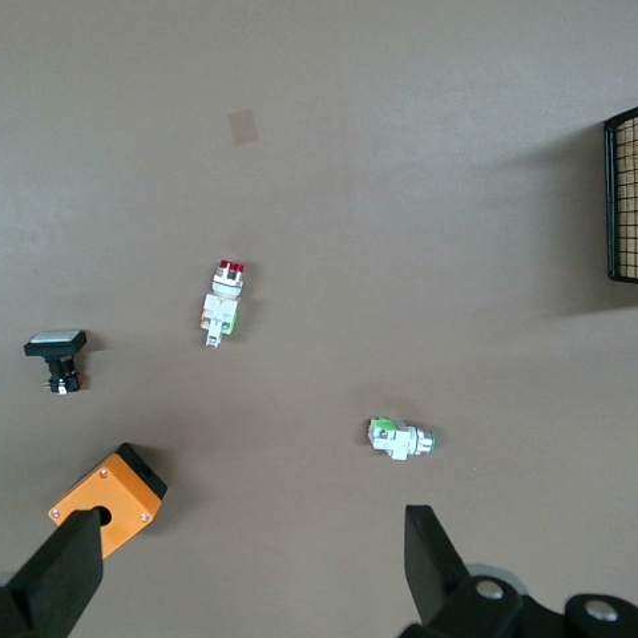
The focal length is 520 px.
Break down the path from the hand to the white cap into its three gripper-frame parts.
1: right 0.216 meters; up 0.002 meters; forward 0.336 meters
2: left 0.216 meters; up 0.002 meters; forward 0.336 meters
2
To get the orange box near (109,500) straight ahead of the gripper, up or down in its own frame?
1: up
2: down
2
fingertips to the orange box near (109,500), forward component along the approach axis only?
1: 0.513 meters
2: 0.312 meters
2
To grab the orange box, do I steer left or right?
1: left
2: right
1
